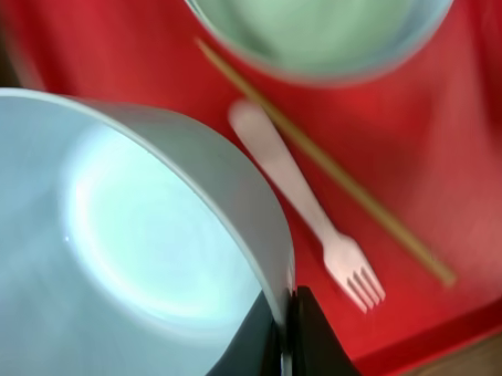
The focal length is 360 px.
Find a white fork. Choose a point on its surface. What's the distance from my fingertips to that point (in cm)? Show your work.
Where the fingertips would meet: at (285, 305), depth ≈ 9.5 cm
White fork: at (348, 267), depth ≈ 24.4 cm
Ahead = object depth − fingertip depth = 24.4 − 9.5 = 14.9 cm
Right of the fingertips ≈ 4.1 cm
Down from the fingertips ≈ 2.7 cm
Straight-line distance = √(ahead² + right² + down²) = √(14.9² + 4.1² + 2.7²) = 15.7 cm
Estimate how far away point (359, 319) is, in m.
0.258
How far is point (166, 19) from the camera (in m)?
0.208
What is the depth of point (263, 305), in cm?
7.9
